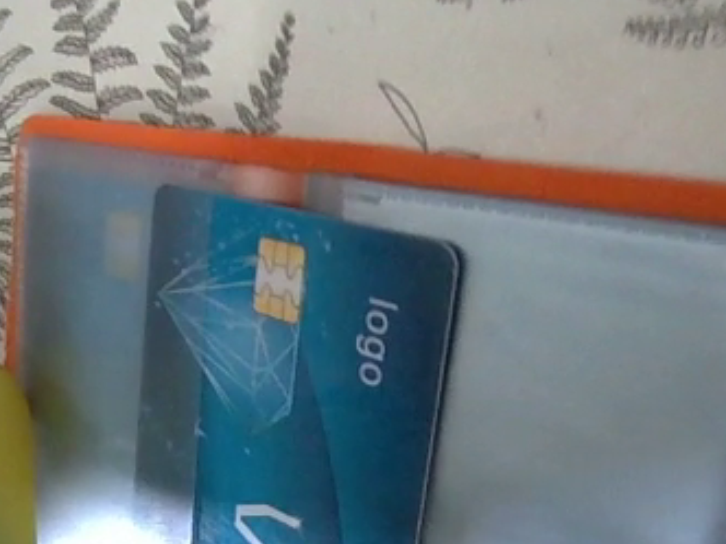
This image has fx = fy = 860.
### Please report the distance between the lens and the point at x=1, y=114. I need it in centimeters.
Depth: 16.5 centimeters.

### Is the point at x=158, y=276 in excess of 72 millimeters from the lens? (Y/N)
Y

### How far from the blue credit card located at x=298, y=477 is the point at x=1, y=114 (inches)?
Close to 3.8 inches.

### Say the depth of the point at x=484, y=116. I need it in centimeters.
Somewhere near 11.5 centimeters.

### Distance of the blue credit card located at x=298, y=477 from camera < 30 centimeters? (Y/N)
Y

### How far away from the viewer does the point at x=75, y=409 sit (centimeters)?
Roughly 15.5 centimeters from the viewpoint.

